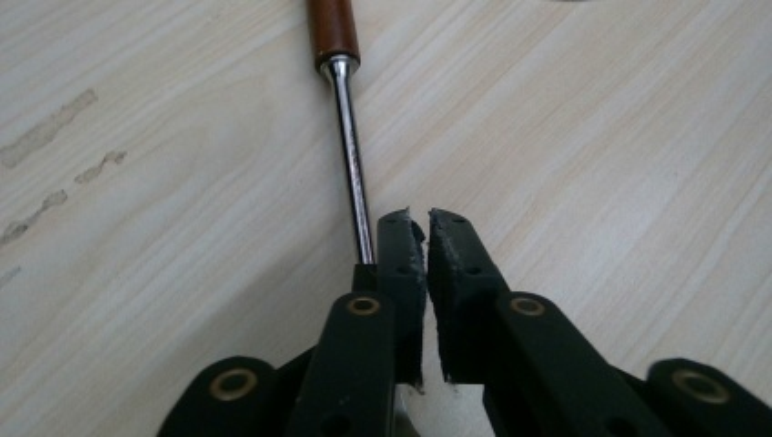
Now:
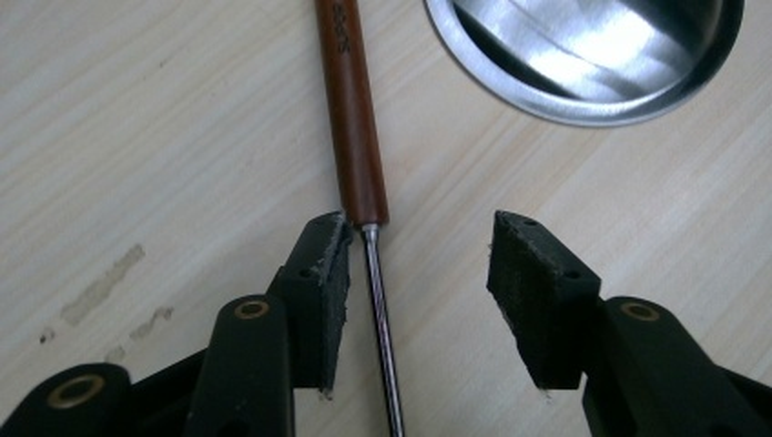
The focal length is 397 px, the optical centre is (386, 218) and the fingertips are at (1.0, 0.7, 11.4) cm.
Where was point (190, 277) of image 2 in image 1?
[147, 122]
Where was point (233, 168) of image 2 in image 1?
[200, 21]
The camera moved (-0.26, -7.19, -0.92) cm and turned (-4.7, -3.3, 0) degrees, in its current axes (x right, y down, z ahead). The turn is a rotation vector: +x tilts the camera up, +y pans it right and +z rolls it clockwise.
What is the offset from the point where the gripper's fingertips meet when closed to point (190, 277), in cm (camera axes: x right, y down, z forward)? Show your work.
In image 1: (147, 122)
Lens distortion: small
Without the rotation = (147, 122) rotated by (4.7, 3.3, 0) degrees = (172, 90)
Disparity in y = 90 − 277 = -187 px
Pixels from centre = 90 − 218 = -128 px
Depth = (focal length × move down − pixels from centre × move ahead) ÷ disparity = (397 × (-7.19) − (-128) × (-0.92)) ÷ (-187) = (-2854.43 − 117.76) ÷ (-187) = -2972.19 ÷ (-187) = 15.9 cm
Right of the camera = (x − centre x) × depth ÷ focal length = (190 − 386) × 15.9 ÷ 397 = -7.8 cm
Down from the camera = (y − centre y) × depth ÷ focal length = (277 − 218) × 15.9 ÷ 397 = 2.4 cm
From the fingertips = (right, down, depth) − fingertips = (-7.8, 2.4, 15.9) − (1.0, 0.7, 11.4) = (-8.8, 1.7, 4.5) cm
If I closed now, would that point be between the fingertips? no
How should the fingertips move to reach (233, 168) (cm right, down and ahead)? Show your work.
In image 1: (200, 21)
Lens distortion: small
Without the rotation = (200, 21) rotated by (4.7, 3.3, 0) degrees = (220, -16)
Disparity in y = -16 − 168 = -184 px
Pixels from centre = -16 − 218 = -234 px
Depth = (focal length × move down − pixels from centre × move ahead) ÷ disparity = (397 × (-7.19) − (-234) × (-0.92)) ÷ (-184) = (-2854.43 − 215.28) ÷ (-184) = -3069.71 ÷ (-184) = 16.7 cm
Right of the camera = (x − centre x) × depth ÷ focal length = (233 − 386) × 16.7 ÷ 397 = -6.4 cm
Down from the camera = (y − centre y) × depth ÷ focal length = (168 − 218) × 16.7 ÷ 397 = -2.1 cm
From the fingertips = (right, down, depth) − fingertips = (-6.4, -2.1, 16.7) − (1.0, 0.7, 11.4) = (-7.4, -2.8, 5.3) cm
If I closed now, would that point be between the fingertips? no
